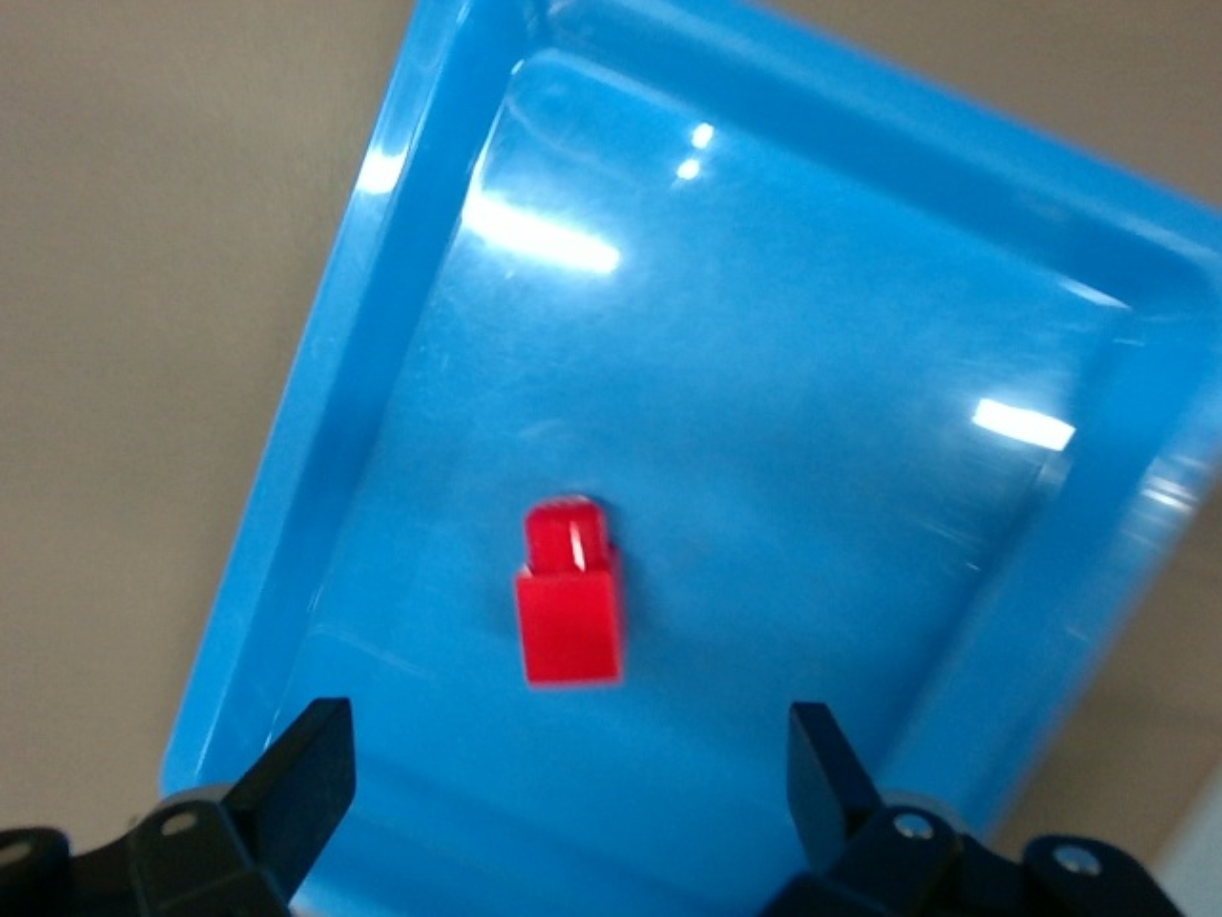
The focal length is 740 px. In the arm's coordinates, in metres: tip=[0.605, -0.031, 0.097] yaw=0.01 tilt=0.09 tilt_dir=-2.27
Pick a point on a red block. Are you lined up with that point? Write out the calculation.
Red block: at (569, 577)
Where the gripper would land: (596, 634)
Error right in the image: about -0.008 m
Error up in the image: about 0.018 m
Image right, in the arm's axes = (cos(yaw), sin(yaw)) = (cos(0.01), sin(0.01)) = (1.000, 0.010)
Image up, in the arm's axes = (-sin(yaw), cos(yaw)) = (-0.010, 1.000)
Move = error right * image right + error up * image up = -0.008 * (1.000, 0.010) + 0.018 * (-0.010, 1.000) = (-0.008, 0.018) m
Goal = tip + move = (0.605, -0.031) + (-0.008, 0.018) = (0.597, -0.013) m
Distance to move = sqrt((-0.008)^2 + 0.018^2) = 0.01970 m
Lined up (within 0.02 m)? 0.01970 < 0.02, so yes
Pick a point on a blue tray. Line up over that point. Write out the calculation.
Blue tray: at (867, 352)
Where the gripper would land: (596, 634)
Error right in the image: about 0.089 m
Error up in the image: about 0.084 m
Image right, in the arm's axes = (cos(yaw), sin(yaw)) = (cos(0.01), sin(0.01)) = (1.000, 0.010)
Image up, in the arm's axes = (-sin(yaw), cos(yaw)) = (-0.010, 1.000)
Move = error right * image right + error up * image up = 0.089 * (1.000, 0.010) + 0.084 * (-0.010, 1.000) = (0.088, 0.085) m
Goal = tip + move = (0.605, -0.031) + (0.088, 0.085) = (0.693, 0.054) m
Distance to move = sqrt(0.088^2 + 0.085^2) = 0.122 m
Already lined up (within 0.02 m)? 0.122 >= 0.02, so no
